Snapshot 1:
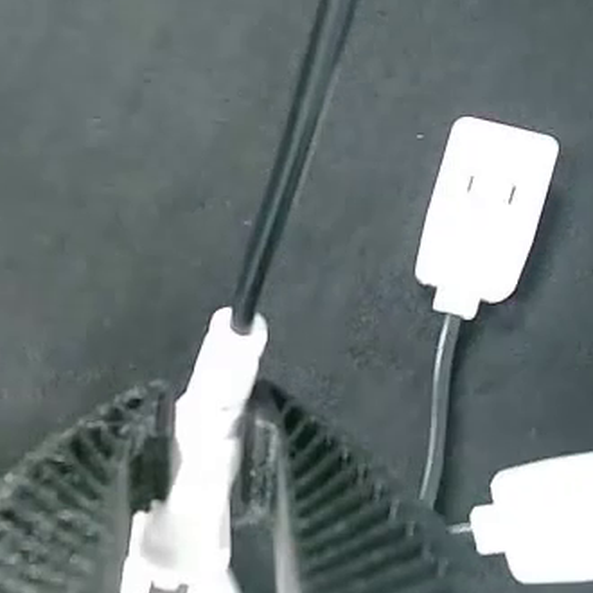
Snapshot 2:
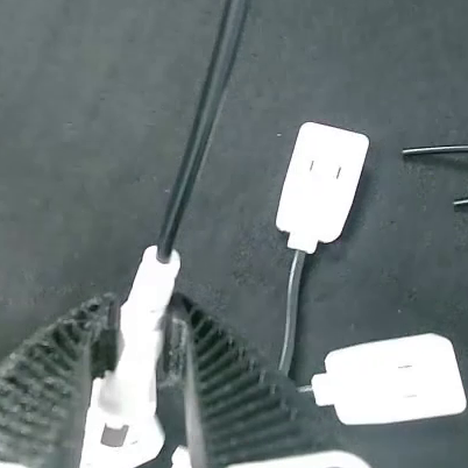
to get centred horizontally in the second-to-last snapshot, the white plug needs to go left.
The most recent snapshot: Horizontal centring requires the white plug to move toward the left.
